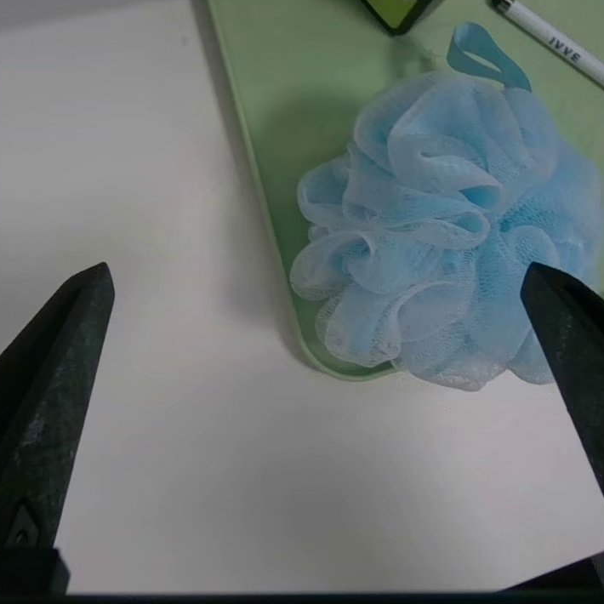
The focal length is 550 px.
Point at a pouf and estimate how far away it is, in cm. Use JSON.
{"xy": [445, 220], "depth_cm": 20.3}
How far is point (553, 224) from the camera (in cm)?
21.2
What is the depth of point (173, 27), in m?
0.295
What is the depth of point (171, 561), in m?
0.288
